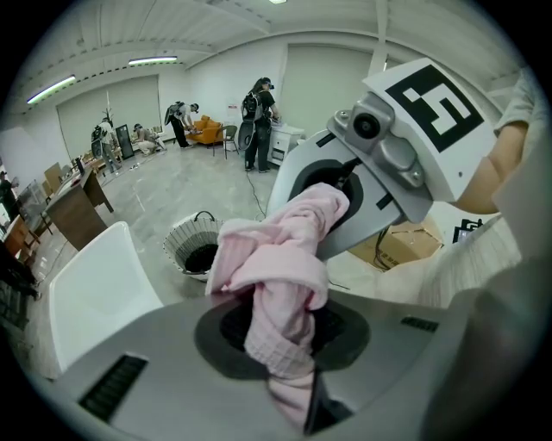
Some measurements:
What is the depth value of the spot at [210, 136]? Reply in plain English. The depth of the spot at [210, 136] is 2.90 metres.
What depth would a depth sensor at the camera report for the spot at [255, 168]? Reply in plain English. The z-distance from the camera to the spot at [255, 168] is 2.43 metres.
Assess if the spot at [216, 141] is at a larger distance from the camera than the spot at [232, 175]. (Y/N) Y
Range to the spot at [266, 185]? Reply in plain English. The z-distance from the camera to the spot at [266, 185] is 2.02 metres.
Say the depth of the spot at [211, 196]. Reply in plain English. The image puts the spot at [211, 196] at a depth of 1.64 metres.
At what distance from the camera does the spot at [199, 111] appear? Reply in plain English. The image puts the spot at [199, 111] at a depth of 3.11 metres.
